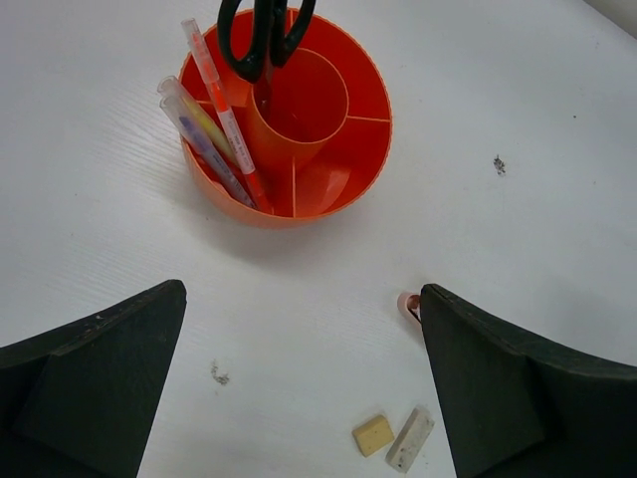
Question: How much jaw opening does the beige eraser at (372, 435) require?
Answer: Maybe 3.3 centimetres.

Question: How far back from the lens is the orange-red holder?
Answer: 26.4 centimetres or so.

Question: Find the distance between the beige eraser at (372, 435) and the orange-red holder at (317, 87).
Answer: That's roughly 29.2 centimetres.

Question: Work out how far the beige eraser at (372, 435) is from the camera's viewpoint.
Answer: Roughly 34.4 centimetres from the viewpoint.

